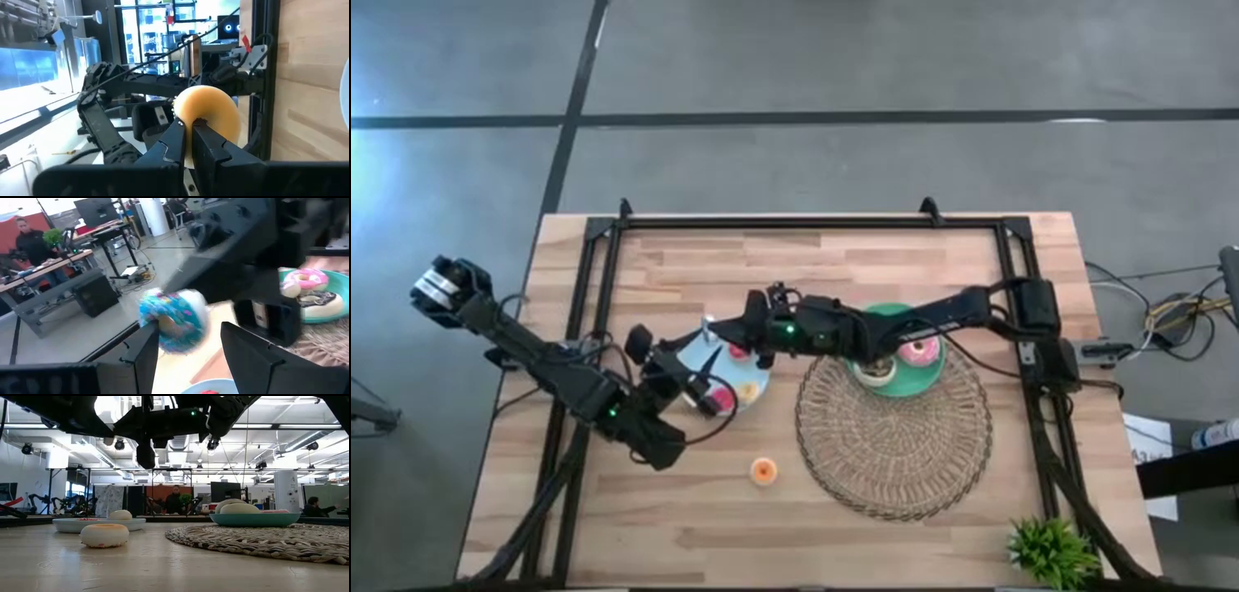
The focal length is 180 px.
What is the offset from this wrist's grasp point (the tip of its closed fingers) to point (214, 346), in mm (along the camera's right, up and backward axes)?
(70, -82, -258)

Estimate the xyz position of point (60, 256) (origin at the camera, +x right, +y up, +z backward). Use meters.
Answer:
(-1.371, 0.501, -2.073)

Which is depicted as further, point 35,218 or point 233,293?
point 35,218

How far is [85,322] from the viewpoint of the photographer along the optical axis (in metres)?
2.41

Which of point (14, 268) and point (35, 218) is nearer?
point (14, 268)

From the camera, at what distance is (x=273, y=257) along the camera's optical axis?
12.4 cm

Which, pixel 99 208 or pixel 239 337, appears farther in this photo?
pixel 99 208

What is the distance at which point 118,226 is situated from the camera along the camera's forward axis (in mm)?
2474

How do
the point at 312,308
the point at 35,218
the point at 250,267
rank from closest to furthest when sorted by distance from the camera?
the point at 250,267 → the point at 312,308 → the point at 35,218

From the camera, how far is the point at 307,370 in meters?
0.05

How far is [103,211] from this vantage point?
2.58 meters

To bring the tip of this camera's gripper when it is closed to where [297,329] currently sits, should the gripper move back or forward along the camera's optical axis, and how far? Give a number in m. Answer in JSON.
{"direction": "forward", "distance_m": 0.042}

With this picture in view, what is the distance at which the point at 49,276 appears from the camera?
2340 mm

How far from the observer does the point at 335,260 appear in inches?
19.44

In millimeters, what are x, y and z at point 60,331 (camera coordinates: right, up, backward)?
(-1588, -455, -2413)

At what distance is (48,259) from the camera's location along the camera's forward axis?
87.17 inches

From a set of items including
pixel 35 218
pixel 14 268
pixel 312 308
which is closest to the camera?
pixel 312 308

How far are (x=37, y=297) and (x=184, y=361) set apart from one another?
2.65 m

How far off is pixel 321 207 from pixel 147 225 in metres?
4.54

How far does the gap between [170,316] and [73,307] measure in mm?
3379

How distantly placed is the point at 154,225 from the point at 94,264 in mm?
2230

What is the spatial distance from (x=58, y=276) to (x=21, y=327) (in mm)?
1375

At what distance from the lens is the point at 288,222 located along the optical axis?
0.12 m

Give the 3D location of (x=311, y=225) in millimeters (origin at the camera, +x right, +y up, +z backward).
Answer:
(93, 50, -120)

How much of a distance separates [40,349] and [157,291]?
271.7cm

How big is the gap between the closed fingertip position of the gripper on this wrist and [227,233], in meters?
0.07

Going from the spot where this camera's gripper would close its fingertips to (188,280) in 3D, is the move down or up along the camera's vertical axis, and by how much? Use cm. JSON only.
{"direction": "up", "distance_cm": 3.0}
